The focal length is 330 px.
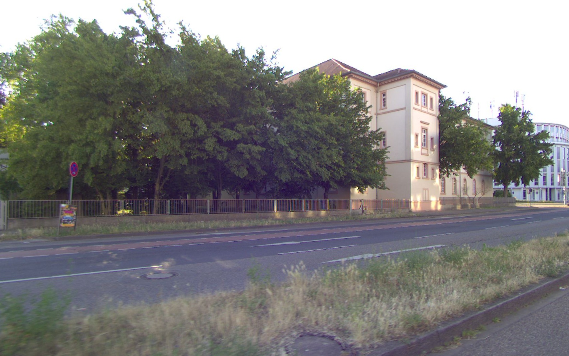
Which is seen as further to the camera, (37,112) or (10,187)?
(10,187)

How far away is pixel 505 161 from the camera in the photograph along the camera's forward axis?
54171mm

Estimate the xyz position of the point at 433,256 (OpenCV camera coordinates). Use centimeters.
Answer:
(274, 140, 616)

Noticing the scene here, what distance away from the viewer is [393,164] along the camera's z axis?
109ft

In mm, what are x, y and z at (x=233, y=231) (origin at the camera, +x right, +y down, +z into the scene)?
(-2127, 2169, 13767)

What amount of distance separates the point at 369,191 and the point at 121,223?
25.3 meters

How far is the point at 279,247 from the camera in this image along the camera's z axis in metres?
9.46

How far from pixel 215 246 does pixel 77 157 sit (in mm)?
8917

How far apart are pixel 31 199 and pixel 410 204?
29689 mm

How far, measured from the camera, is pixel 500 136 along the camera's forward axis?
170ft

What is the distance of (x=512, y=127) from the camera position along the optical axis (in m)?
50.0

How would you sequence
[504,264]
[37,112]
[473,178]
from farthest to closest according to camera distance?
[473,178], [37,112], [504,264]

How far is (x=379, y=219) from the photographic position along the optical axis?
68.2 feet

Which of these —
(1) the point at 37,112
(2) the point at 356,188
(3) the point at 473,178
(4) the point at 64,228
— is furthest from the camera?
(3) the point at 473,178

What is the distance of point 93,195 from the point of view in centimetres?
2090

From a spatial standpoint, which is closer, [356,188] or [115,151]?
[115,151]

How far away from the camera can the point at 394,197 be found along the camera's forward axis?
3305cm

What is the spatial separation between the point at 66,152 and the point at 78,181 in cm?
311

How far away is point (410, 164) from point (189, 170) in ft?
69.9

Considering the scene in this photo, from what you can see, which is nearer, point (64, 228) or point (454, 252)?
point (454, 252)

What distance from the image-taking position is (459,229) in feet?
44.5

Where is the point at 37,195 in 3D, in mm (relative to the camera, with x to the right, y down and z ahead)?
(-13078, 905, 17186)

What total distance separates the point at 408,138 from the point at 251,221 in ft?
68.8
